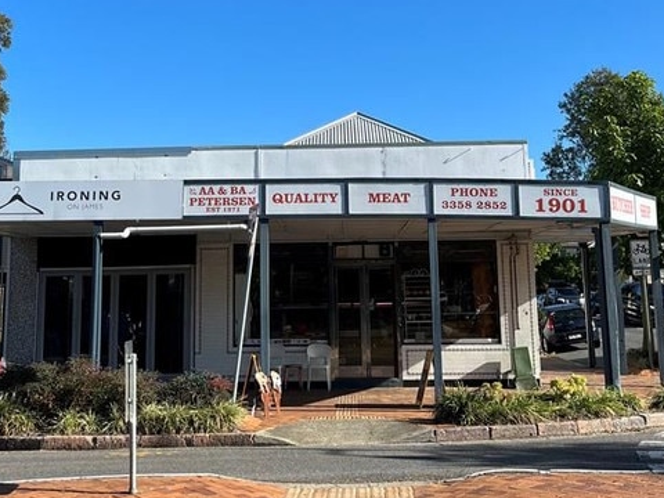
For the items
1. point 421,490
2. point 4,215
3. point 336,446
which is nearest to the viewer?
point 421,490

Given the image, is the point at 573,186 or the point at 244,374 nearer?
the point at 573,186

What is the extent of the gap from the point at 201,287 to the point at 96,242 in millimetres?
3636

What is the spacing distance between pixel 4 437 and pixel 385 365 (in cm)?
751

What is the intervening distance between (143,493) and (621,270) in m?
19.0

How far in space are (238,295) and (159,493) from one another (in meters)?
8.50

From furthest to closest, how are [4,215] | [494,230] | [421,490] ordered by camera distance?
[494,230], [4,215], [421,490]

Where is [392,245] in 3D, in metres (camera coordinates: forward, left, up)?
(15.16, -1.24, 0.07)

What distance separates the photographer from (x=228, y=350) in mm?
14745

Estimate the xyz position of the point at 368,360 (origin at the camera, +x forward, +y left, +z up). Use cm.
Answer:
(1497, -75, -228)

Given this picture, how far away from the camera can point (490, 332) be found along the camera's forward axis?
14740 mm

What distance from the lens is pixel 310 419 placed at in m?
11.0

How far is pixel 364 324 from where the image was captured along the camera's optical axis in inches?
592

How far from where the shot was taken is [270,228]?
1409 cm

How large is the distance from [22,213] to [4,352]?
187 inches

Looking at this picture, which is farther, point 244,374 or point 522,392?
point 244,374

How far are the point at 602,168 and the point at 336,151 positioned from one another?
21.8ft

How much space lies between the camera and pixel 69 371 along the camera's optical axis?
35.7ft

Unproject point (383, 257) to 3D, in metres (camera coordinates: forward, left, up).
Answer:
(15.15, -1.07, -0.19)

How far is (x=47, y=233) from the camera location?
14569 millimetres

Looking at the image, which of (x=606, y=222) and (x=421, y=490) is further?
(x=606, y=222)

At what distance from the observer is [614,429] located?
1030 centimetres

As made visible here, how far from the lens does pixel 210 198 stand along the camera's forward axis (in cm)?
1165
